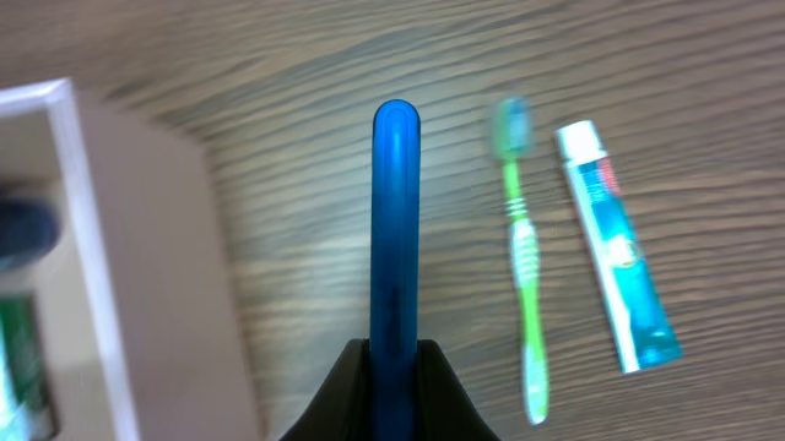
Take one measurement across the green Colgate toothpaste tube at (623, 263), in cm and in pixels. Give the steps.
Real span ≈ 14.5 cm
Edge pixels: (583, 122), (653, 366)
Span in the image = sqrt((653 - 583)^2 + (366 - 122)^2) = 254 px
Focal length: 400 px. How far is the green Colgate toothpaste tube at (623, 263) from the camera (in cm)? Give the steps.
Distance from the camera = focal length * real span / span in the image = 400 * 14.5 / 254 = 22.8 cm
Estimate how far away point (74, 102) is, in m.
0.142
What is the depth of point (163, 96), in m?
0.243
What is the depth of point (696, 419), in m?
0.230
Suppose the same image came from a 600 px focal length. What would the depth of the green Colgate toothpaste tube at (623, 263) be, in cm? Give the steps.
Distance from the camera = focal length * real span / span in the image = 600 * 14.5 / 254 = 34.3 cm
